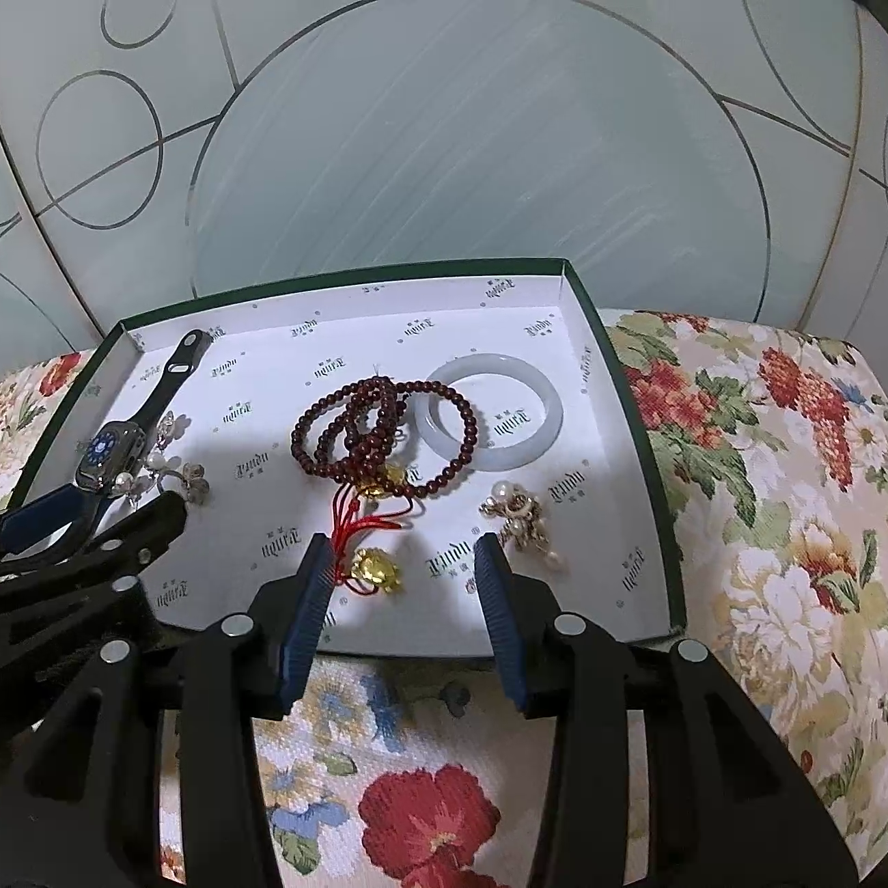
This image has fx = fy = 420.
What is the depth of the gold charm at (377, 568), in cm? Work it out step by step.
Real size ≈ 1.9 cm
Edge pixels: (353, 558), (398, 577)
Apparent size = sqrt((398 - 353)^2 + (577 - 558)^2) = 49 px
Depth = focal length * real size / apparent size = 420 * 1.9 / 49 = 16.3 cm
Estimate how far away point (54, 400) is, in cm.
28.5
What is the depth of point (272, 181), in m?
0.241
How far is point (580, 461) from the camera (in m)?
0.178
